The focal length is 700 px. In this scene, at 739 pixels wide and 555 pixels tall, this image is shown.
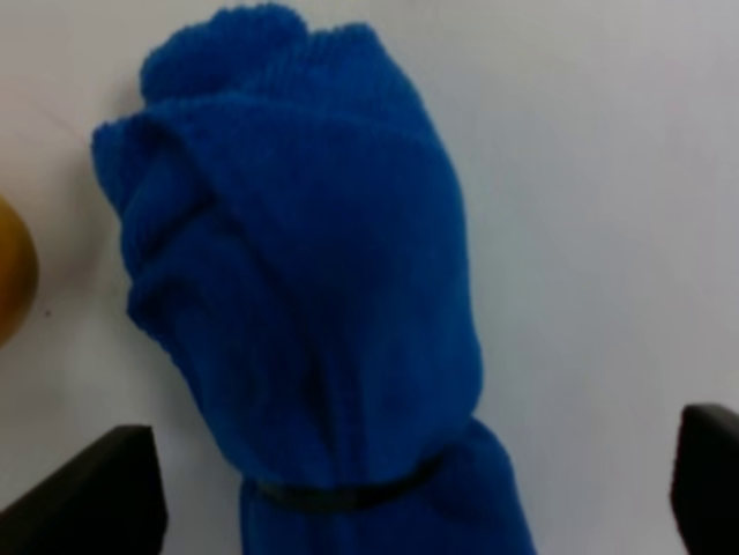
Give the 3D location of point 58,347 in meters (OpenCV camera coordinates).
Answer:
(-0.074, 0.018, 0.169)

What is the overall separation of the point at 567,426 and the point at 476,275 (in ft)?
0.174

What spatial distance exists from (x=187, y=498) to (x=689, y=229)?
15.3 cm

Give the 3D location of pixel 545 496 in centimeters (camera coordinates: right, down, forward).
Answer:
(5.2, 6.5, 20.6)

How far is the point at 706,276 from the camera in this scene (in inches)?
7.85

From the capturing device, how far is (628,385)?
202 millimetres

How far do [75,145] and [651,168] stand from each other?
0.146 metres

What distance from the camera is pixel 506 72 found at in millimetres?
181

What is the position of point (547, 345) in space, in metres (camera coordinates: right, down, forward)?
(0.050, 0.020, 0.196)

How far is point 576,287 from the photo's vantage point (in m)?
0.194

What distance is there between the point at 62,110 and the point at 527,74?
0.112 meters

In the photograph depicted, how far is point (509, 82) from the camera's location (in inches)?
7.15

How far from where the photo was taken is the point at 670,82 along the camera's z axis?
18.8 centimetres

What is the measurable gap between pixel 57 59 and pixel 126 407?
8.2 cm

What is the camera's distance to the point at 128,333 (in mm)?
171

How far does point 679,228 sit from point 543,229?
0.128 feet

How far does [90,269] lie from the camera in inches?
6.56

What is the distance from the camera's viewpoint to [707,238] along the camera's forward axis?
19.7 centimetres
